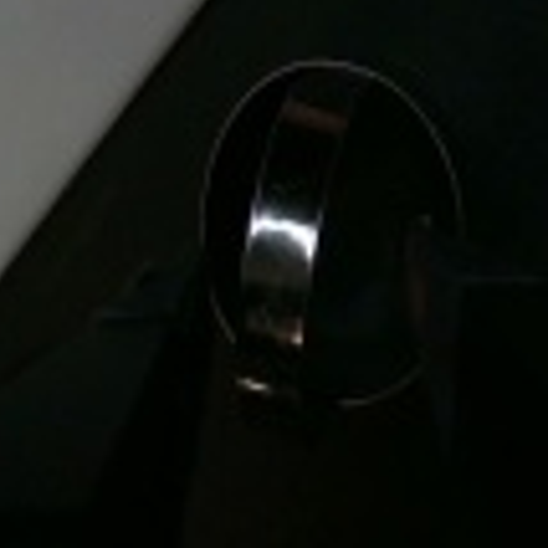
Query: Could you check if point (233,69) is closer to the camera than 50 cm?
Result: Yes
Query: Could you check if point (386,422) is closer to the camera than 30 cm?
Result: Yes
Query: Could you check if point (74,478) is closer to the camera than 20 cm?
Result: Yes
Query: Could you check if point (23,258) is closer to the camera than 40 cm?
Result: Yes
